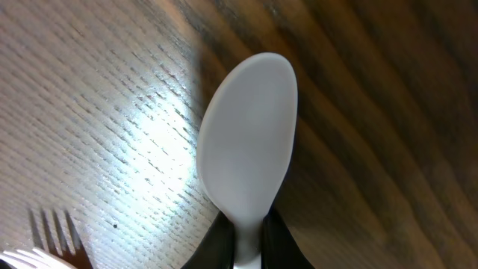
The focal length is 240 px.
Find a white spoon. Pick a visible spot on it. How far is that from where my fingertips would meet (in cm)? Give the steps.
Where the fingertips would meet: at (238, 220), depth ~ 9.5 cm
White spoon: at (248, 126), depth ~ 7.6 cm
Ahead = object depth - fingertip depth = 7.6 - 9.5 = -1.9 cm
Right of the fingertips ~ 0.3 cm
Down from the fingertips ~ -3.6 cm
Straight-line distance = sqrt(ahead**2 + right**2 + down**2) = sqrt((-1.9)**2 + 0.3**2 + (-3.6)**2) = 4.1 cm
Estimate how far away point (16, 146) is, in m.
0.087
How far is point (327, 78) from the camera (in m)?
0.073
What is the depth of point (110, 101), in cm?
7.9
